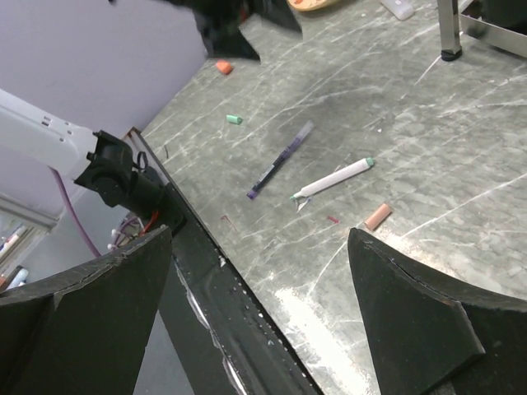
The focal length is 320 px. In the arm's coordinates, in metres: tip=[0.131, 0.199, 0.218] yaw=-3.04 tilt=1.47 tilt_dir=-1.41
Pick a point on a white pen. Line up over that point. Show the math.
White pen: at (365, 164)
Where the gripper would land: (386, 323)
Gap right in the image ≈ 0.010 m (measured parallel to the ground, though from here the point appears left of the landing spot)
Gap up in the image ≈ 0.179 m
Image right, in the arm's axes = (cos(yaw), sin(yaw)) = (cos(-3.04), sin(-3.04)) = (-0.995, -0.101)
Image up, in the arm's axes = (-sin(yaw), cos(yaw)) = (0.101, -0.995)
Move = gap right × image right + gap up × image up = 0.010 × (-0.995, -0.101) + 0.179 × (0.101, -0.995) = (0.008, -0.179) m
Target = tip + move = (0.131, 0.199) + (0.008, -0.179) = (0.139, 0.020) m
Length of the move = √(0.008² + (-0.179)²) = 0.179 m
Lined up to begin with (within 0.02 m)? 0.179 ≥ 0.02, so no
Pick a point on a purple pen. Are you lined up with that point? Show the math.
Purple pen: at (308, 127)
Where the gripper would land: (386, 323)
Gap right in the image ≈ -0.060 m
Gap up in the image ≈ 0.277 m
Image right, in the arm's axes = (cos(yaw), sin(yaw)) = (cos(-3.04), sin(-3.04)) = (-0.995, -0.101)
Image up, in the arm's axes = (-sin(yaw), cos(yaw)) = (0.101, -0.995)
Move = gap right × image right + gap up × image up = -0.060 × (-0.995, -0.101) + 0.277 × (0.101, -0.995) = (0.088, -0.270) m
Target = tip + move = (0.131, 0.199) + (0.088, -0.270) = (0.219, -0.071) m
Length of the move = √(0.088² + (-0.270)²) = 0.284 m
Lined up (within 0.02 m)? 0.284 ≥ 0.02, so no
